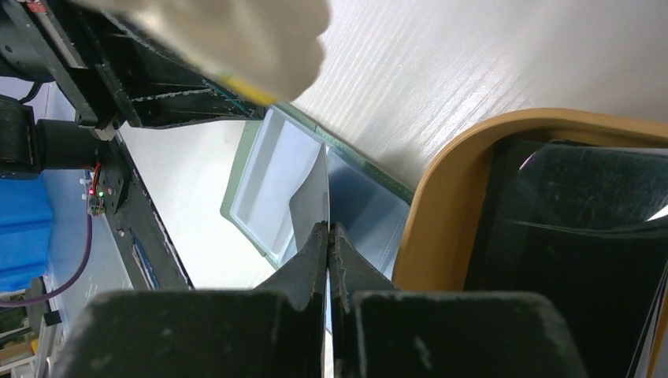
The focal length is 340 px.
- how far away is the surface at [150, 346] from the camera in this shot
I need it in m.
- Approx. 0.031m.
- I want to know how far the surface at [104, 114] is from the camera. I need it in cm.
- Approx. 20.5cm.
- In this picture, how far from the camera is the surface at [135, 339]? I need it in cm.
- Approx. 3.1cm.
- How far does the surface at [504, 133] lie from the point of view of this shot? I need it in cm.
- Approx. 11.5cm.
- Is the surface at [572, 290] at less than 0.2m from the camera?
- Yes.
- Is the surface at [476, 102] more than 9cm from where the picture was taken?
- Yes.
